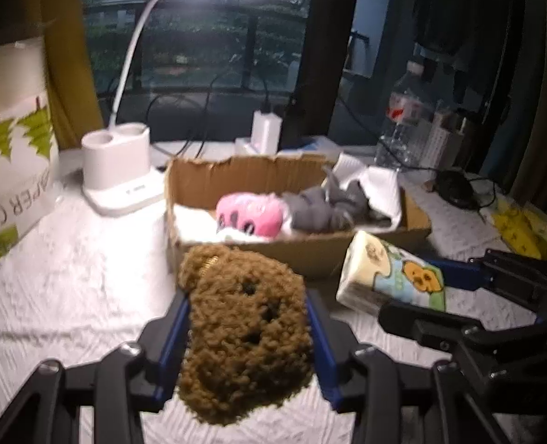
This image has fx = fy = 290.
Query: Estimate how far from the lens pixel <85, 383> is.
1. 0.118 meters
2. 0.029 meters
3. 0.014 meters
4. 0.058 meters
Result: 4
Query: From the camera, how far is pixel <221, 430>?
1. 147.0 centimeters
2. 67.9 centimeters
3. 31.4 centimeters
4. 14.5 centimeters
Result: 4
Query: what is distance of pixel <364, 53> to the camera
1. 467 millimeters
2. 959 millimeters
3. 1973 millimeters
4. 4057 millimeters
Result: 3
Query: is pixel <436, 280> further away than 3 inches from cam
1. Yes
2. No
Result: 1
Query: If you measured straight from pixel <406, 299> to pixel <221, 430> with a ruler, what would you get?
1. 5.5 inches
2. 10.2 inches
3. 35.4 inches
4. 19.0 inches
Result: 1
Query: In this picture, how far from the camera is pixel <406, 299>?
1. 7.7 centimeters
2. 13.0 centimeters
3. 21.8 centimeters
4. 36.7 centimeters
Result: 2
